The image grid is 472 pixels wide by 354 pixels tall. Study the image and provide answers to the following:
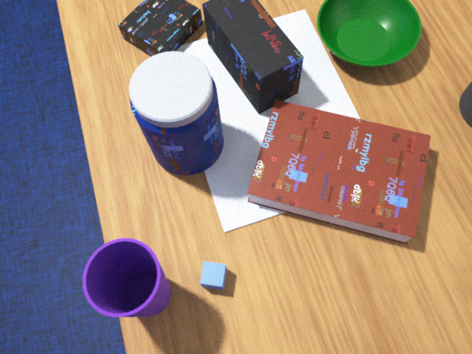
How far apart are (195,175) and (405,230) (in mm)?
246

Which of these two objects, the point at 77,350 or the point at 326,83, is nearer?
the point at 326,83

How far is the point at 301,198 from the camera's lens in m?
0.49

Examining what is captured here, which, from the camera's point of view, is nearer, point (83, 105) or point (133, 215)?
point (133, 215)

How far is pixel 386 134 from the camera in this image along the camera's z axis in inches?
20.50

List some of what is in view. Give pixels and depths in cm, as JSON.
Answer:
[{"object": "box", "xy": [161, 25], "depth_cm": 59.6}, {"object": "bowl", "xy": [369, 30], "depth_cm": 61.1}]

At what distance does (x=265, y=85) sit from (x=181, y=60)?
11.4 centimetres

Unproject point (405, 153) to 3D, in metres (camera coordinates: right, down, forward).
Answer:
(0.193, -0.026, 0.511)

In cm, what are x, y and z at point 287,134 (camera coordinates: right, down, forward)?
(6.1, -5.0, 52.6)

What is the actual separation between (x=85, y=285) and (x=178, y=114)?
0.17 m

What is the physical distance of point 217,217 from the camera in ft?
1.72

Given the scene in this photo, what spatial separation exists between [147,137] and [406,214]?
28.9 cm

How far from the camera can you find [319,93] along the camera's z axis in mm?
579

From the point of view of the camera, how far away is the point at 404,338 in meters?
0.47

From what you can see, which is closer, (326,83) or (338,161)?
(338,161)

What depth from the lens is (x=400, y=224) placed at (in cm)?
48.0

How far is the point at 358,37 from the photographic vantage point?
608mm

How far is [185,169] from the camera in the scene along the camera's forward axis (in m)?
0.52
